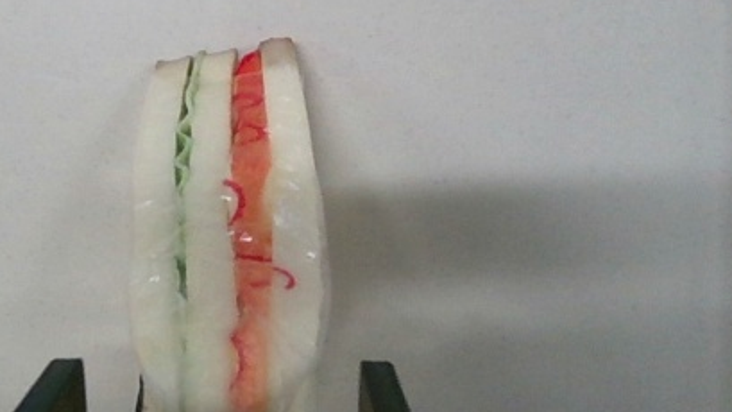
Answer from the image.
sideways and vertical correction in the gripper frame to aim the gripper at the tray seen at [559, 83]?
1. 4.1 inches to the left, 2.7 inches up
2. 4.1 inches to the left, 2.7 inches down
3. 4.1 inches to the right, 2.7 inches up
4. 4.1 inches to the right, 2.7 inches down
3.
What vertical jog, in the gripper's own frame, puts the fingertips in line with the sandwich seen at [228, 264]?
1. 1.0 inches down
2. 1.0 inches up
2.
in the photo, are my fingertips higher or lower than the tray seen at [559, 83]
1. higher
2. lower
2.
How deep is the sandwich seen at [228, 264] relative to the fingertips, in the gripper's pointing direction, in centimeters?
1.4 centimeters
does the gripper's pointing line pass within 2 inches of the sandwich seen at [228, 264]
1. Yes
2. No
1.
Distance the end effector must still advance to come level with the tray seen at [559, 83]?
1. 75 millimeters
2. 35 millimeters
1.
